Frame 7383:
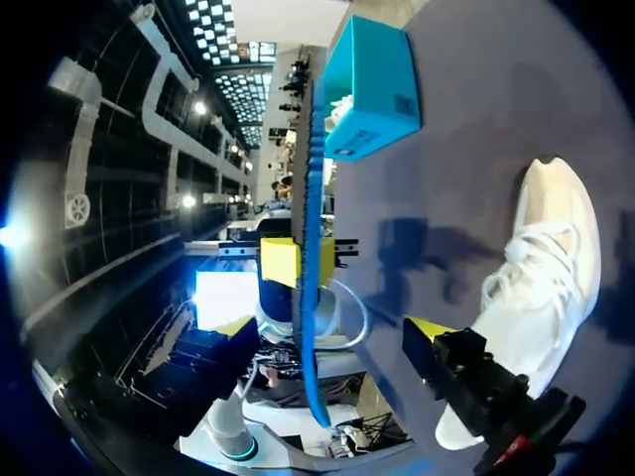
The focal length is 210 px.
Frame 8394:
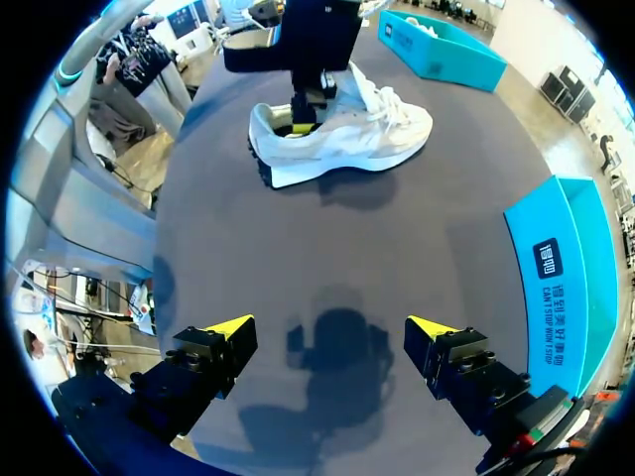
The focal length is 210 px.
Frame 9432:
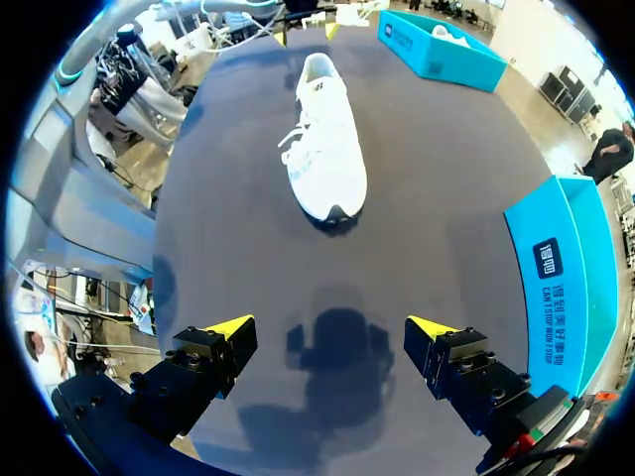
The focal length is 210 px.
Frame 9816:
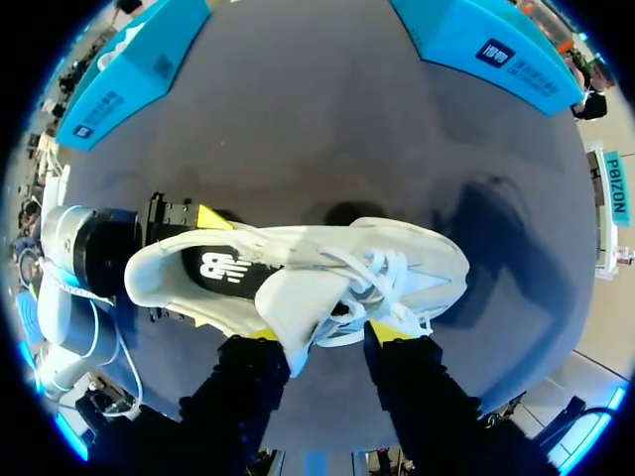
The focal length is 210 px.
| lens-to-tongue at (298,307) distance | 0.11 meters. |
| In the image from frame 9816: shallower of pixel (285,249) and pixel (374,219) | Pixel (285,249). |
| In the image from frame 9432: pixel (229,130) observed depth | 0.35 meters. |
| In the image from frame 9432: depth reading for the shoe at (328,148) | 0.23 meters. |
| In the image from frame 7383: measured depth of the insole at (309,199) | 0.06 meters. |
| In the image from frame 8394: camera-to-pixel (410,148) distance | 0.28 meters. |
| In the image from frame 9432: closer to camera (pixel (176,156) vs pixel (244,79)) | Pixel (176,156). |
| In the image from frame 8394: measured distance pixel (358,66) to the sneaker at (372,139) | 0.37 meters. |
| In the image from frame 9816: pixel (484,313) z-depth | 0.22 meters. |
